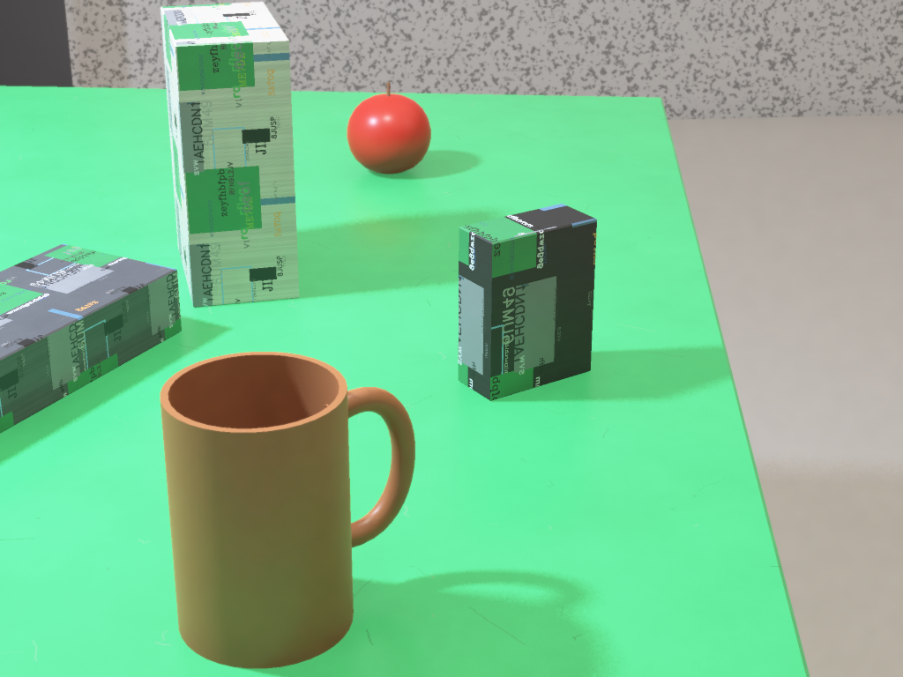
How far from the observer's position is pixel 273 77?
872 mm

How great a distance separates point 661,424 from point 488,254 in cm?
12.2

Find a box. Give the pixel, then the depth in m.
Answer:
[232, 152], 0.884 m

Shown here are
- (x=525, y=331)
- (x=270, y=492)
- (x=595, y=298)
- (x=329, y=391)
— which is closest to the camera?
(x=270, y=492)

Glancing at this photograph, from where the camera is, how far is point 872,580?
185.9cm

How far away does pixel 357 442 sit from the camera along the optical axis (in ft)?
2.500

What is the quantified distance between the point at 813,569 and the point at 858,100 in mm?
2059

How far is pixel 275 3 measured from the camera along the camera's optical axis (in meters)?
3.485

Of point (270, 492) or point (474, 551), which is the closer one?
point (270, 492)

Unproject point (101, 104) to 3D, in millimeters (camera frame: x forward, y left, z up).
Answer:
(1321, 296, 198)

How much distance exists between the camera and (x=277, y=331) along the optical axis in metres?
0.884

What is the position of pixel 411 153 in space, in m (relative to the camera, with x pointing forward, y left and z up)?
(1.125, 0.029, 0.133)

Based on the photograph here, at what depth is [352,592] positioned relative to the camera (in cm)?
61.9

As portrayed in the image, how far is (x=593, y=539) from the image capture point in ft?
2.231

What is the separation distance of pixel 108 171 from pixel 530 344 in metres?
0.472

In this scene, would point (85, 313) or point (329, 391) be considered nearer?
point (329, 391)

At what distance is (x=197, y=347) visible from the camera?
864mm

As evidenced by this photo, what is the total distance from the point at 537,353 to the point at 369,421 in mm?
96
